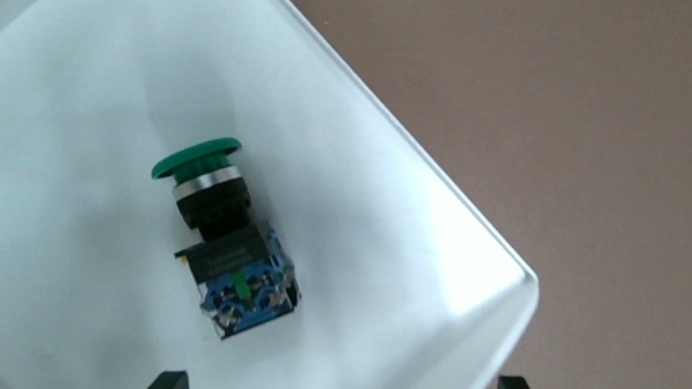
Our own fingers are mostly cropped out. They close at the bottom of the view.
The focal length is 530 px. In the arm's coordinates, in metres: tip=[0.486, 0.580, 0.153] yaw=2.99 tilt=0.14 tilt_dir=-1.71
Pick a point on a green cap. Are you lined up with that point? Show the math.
Green cap: at (191, 161)
Where the gripper would land: (358, 326)
Offset right in the picture ≈ -0.066 m
Offset up in the picture ≈ 0.077 m
Picture right, in the arm's axes = (cos(yaw), sin(yaw)) = (cos(2.99), sin(2.99)) = (-0.989, 0.151)
Picture up, in the arm's axes = (-sin(yaw), cos(yaw)) = (-0.151, -0.989)
Move = offset right · picture right + offset up · picture up = -0.066 · (-0.989, 0.151) + 0.077 · (-0.151, -0.989) = (0.054, -0.086) m
Goal = tip + move = (0.486, 0.580) + (0.054, -0.086) = (0.540, 0.494) m
Distance to move = √(0.054² + (-0.086)²) = 0.102 m
Lined up (within 0.02 m)? 0.102 ≥ 0.02, so no
